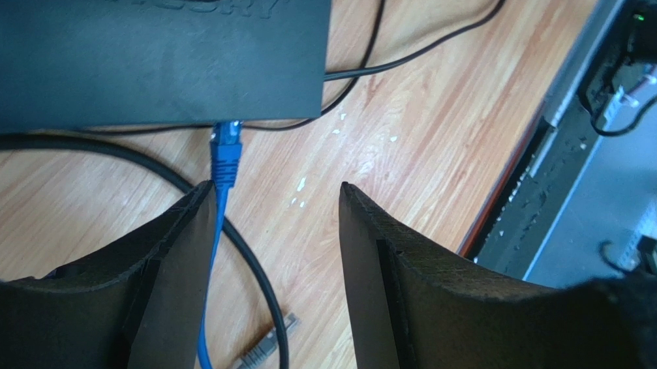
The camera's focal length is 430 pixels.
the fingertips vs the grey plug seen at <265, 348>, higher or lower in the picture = higher
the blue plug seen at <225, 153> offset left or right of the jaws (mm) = left: 25
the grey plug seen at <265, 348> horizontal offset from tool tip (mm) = left: 9
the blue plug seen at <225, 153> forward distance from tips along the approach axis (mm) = 38
